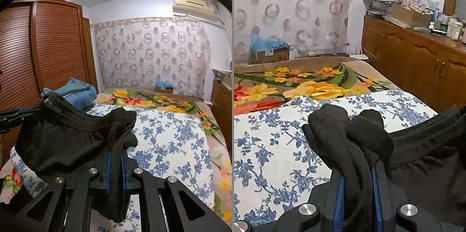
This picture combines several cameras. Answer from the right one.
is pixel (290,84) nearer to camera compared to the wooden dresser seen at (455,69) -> yes
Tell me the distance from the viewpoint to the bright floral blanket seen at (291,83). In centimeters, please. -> roughly 121.1 cm
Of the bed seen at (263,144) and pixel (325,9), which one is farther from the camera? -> pixel (325,9)
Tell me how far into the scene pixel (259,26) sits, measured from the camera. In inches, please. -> roughly 71.8 in
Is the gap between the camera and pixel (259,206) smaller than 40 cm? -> yes
